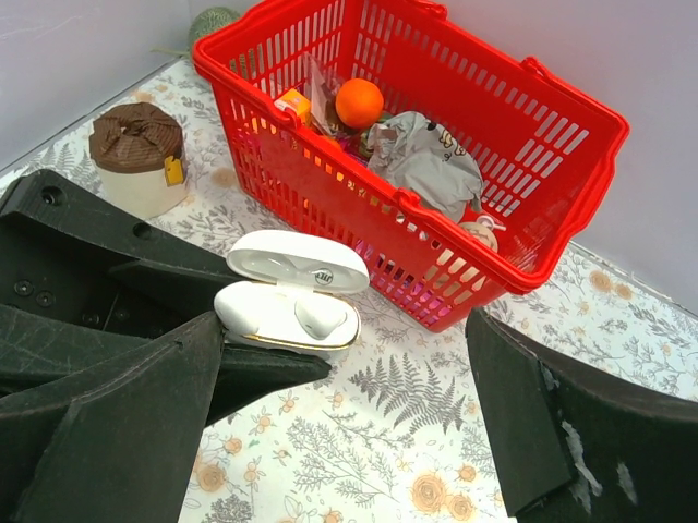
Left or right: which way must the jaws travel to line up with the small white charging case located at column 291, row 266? left
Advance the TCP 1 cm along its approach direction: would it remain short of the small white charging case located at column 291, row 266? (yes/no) yes
